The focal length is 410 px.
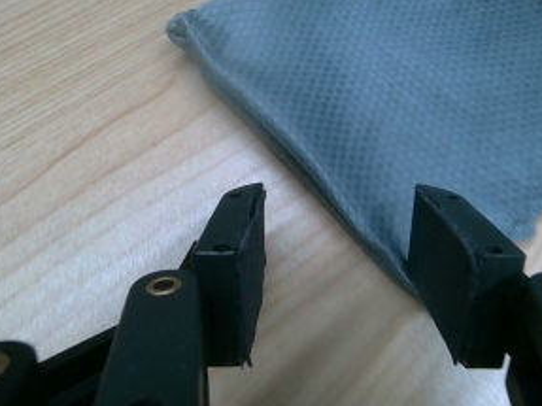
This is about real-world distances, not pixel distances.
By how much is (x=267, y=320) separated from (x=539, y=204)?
85mm

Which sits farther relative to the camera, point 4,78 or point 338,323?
point 4,78

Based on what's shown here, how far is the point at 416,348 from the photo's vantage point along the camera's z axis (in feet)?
0.334

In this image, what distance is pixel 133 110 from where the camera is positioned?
132 mm

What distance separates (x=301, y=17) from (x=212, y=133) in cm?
5.1

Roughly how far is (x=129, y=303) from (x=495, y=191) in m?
0.103

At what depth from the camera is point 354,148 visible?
122mm

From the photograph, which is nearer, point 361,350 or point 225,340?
point 225,340

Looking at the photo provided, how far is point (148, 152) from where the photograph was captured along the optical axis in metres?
0.126

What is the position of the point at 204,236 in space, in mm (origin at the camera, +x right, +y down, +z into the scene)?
(-12, 6, 76)

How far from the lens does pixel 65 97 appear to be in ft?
0.440

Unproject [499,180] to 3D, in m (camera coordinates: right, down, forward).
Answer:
(0.068, -0.007, 0.118)

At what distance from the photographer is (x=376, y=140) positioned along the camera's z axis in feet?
0.404

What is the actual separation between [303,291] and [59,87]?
0.101 metres

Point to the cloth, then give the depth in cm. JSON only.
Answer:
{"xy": [425, 89], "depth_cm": 13.1}

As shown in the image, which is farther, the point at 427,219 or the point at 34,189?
the point at 34,189

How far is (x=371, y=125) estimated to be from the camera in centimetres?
12.5

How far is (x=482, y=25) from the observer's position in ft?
0.460
